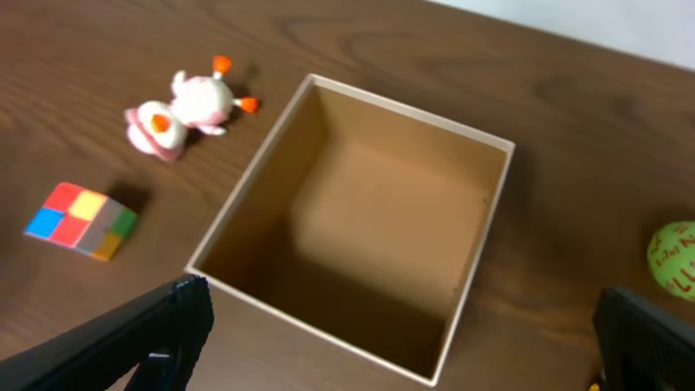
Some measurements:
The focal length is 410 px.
[INFO] side shift to align with the pink toy at column 199, row 107: 201 mm left
[INFO] side shift to align with the colour cube: 276 mm left
[INFO] TCP to the pink toy at column 199, row 107 along tool axis: 318 mm
